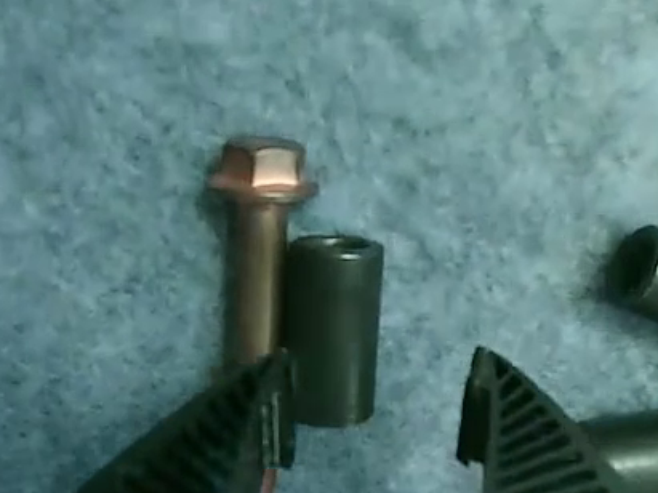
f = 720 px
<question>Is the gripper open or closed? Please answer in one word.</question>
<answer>Open</answer>
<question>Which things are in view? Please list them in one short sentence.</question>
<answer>A copper-coloured bolt, several dark cylindrical parts and two gripper fingers are in view.</answer>
<question>Depth estimate for the dark sleeve at (333, 327), please.</question>
<answer>13.5 centimeters</answer>
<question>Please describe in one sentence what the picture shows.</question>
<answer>Two dark, ridged gripper fingers are positioned over a mottled blue-grey surface on which a copper-coloured bolt lies beside a dark hollow cylinder, with further dark cylindrical parts at the right.</answer>
<question>Depth of the spot at (15, 47) from the viewer?</question>
<answer>13.8 centimeters</answer>
